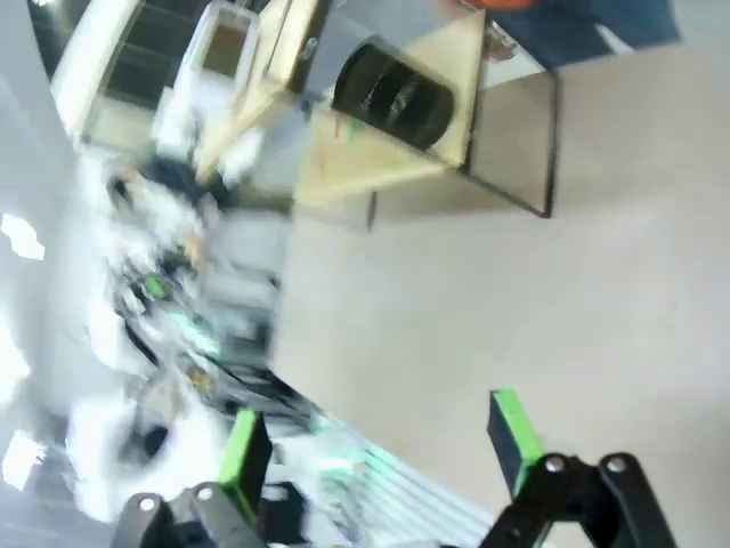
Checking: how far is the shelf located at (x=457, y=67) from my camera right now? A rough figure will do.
0.41 metres
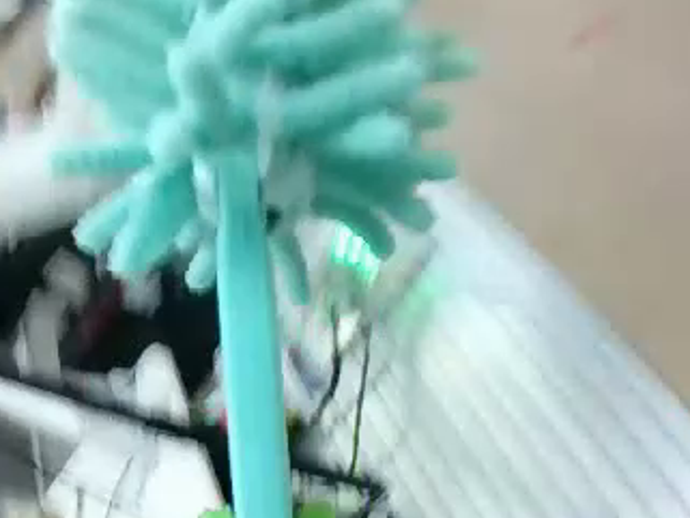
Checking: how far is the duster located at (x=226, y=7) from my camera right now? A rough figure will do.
0.14 metres
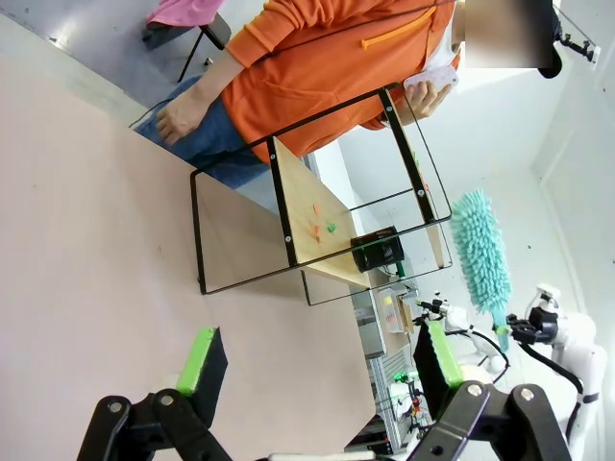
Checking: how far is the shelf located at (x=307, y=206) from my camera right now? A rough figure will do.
0.54 metres
